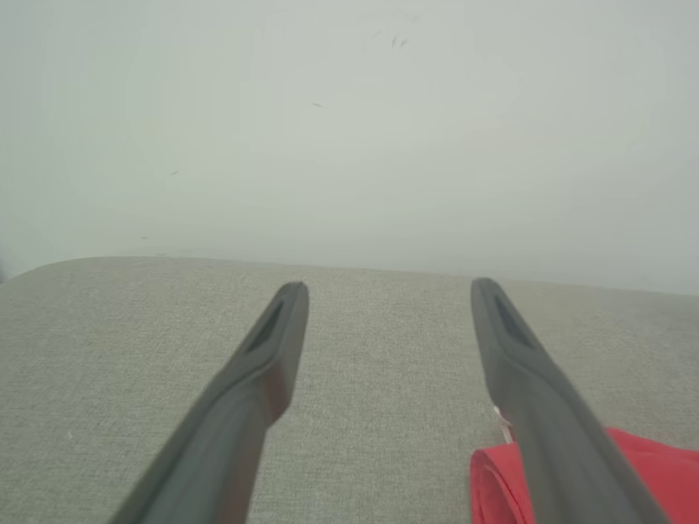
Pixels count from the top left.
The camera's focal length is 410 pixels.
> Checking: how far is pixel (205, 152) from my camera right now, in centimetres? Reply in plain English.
From where the picture was taken, pixel (205, 152) is about 64.3 cm away.
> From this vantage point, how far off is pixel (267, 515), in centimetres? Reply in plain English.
Along the camera's viewing axis, pixel (267, 515) is 22.7 cm out.
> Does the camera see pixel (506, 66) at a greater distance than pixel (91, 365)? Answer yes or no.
Yes
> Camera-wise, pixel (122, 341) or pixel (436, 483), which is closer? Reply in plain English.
Pixel (122, 341) and pixel (436, 483) differ in depth, and the closer of them is pixel (436, 483).
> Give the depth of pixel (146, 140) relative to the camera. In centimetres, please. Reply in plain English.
Pixel (146, 140) sits 64.6 cm from the camera.
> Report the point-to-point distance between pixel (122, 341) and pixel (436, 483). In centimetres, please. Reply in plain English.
The distance of pixel (122, 341) from pixel (436, 483) is about 27.0 cm.
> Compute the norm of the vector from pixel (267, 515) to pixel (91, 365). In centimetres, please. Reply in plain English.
Measured in 3D, the distance from pixel (267, 515) to pixel (91, 365) is 18.9 cm.
